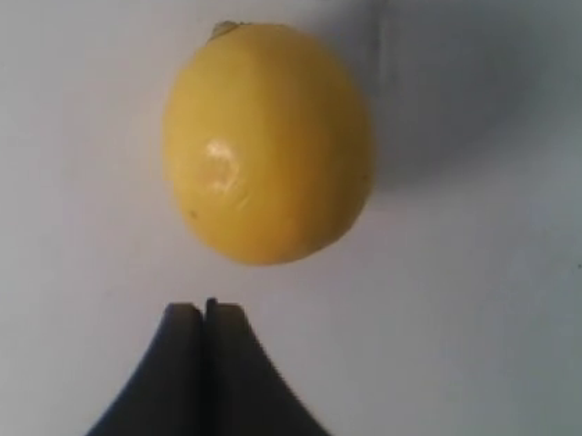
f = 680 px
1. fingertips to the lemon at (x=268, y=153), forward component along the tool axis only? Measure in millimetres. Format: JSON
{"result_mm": 55}
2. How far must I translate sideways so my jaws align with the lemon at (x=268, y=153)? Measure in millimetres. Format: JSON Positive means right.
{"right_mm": 16}
